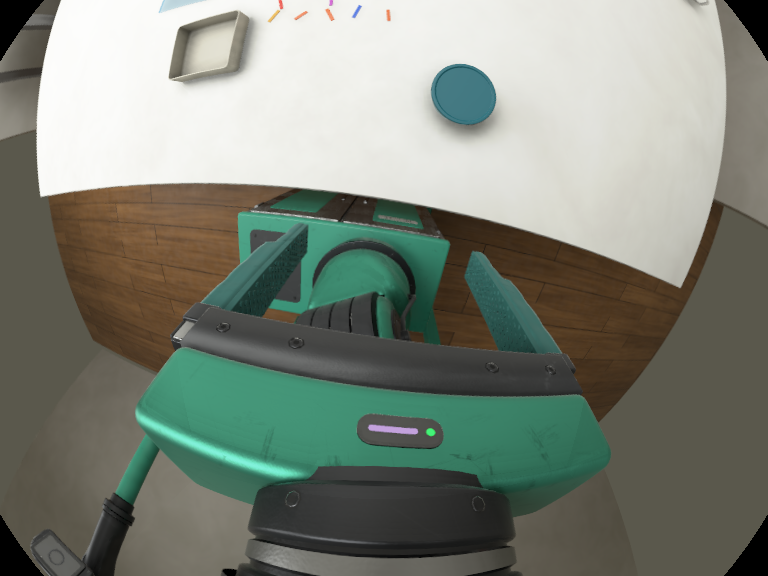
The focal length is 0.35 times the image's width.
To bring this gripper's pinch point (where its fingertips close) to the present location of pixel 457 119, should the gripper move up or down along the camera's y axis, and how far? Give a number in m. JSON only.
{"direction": "up", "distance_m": 0.229}

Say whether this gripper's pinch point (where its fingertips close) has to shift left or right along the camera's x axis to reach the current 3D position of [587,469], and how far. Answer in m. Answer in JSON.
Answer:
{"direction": "right", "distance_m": 0.049}

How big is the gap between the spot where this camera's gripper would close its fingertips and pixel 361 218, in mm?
316

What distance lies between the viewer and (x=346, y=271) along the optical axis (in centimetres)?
38.9

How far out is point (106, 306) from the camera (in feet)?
5.221

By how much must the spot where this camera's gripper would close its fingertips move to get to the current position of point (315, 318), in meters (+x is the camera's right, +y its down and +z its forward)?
(-0.083, 0.064, 0.094)

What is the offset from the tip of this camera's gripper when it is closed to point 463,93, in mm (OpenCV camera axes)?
(118, -269, 118)

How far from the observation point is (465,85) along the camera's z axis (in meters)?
0.317

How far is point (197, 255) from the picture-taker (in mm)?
1327

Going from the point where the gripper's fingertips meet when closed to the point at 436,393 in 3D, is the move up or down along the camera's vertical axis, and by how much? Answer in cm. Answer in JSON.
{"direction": "down", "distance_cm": 5.7}

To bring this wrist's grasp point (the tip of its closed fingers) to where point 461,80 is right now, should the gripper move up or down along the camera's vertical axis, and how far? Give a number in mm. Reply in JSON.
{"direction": "up", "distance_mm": 288}

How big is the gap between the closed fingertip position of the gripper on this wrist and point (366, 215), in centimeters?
34.3

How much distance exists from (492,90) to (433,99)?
0.098 meters

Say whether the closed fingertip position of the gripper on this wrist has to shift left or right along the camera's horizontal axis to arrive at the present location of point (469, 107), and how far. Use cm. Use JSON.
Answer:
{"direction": "right", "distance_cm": 12.8}

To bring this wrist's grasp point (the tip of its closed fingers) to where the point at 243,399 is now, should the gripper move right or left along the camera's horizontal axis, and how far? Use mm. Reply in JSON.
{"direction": "left", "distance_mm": 36}

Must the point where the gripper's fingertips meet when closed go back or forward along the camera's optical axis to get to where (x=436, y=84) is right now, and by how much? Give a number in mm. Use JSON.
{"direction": "forward", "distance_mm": 113}

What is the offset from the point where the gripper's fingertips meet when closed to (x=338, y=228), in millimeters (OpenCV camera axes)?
(-83, -74, 246)

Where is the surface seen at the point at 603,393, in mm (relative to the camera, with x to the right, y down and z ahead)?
(2234, 1074, 1941)

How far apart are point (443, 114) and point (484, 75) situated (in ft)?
0.327

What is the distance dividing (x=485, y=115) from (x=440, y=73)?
3.77 inches
